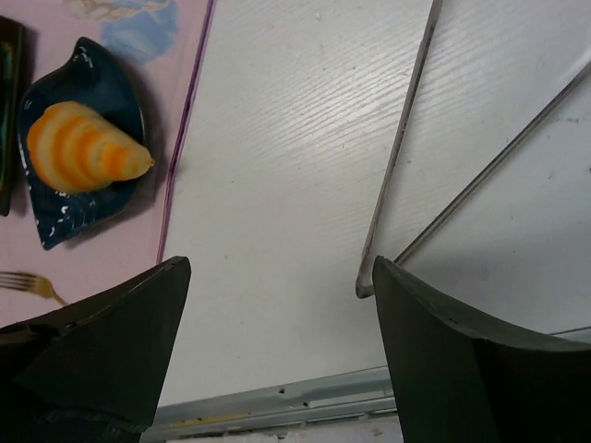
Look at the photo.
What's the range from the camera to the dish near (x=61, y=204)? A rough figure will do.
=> 37 centimetres
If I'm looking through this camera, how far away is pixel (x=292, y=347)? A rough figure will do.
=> 34 centimetres
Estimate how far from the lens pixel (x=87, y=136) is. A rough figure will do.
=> 30 centimetres
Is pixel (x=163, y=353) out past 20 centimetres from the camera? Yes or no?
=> no
